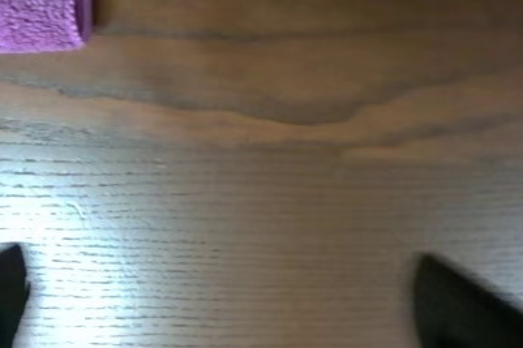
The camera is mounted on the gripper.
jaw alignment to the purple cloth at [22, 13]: left by 0.068m, then up by 0.047m
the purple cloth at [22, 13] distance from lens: 0.146m
